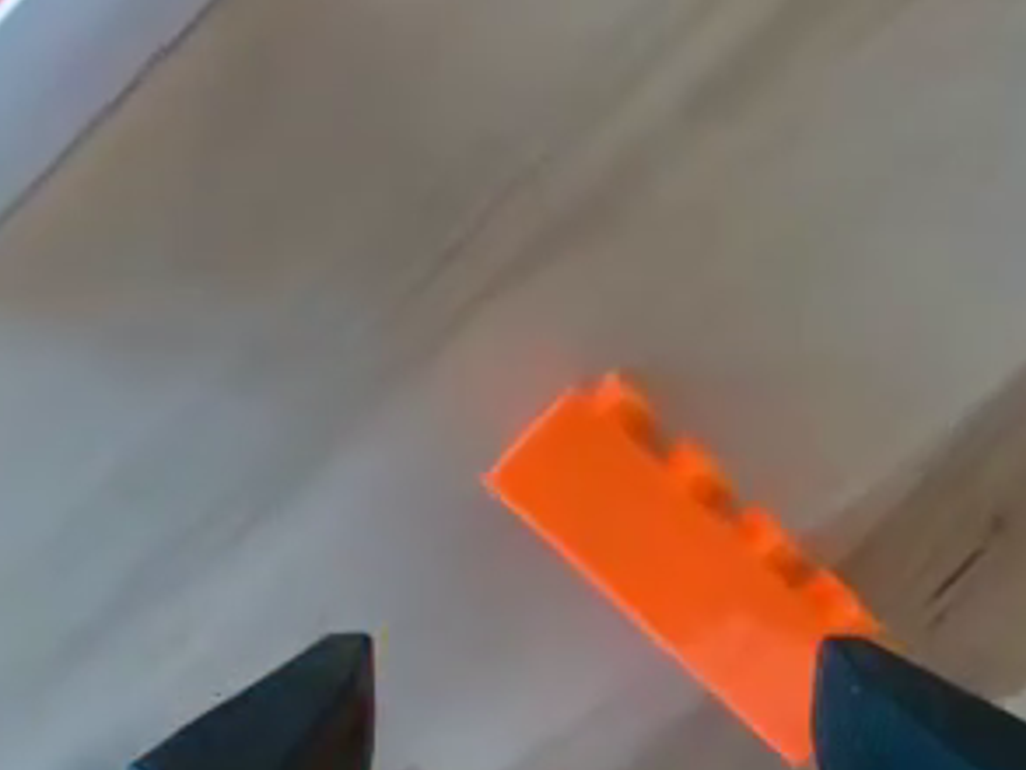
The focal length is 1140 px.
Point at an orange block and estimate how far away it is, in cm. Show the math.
Location: (684, 568)
Endpoints: (638, 625), (750, 504)
Size in pixels = √((750 - 638)² + (625 - 504)²) = 165 px
Physical size ≈ 2.5 cm
Distance from the camera = focal length × physical size / size in pixels = 1140 × 2.5 / 165 = 17.3 cm
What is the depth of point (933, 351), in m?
0.19
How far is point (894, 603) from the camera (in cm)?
19.5
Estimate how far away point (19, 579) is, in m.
0.21
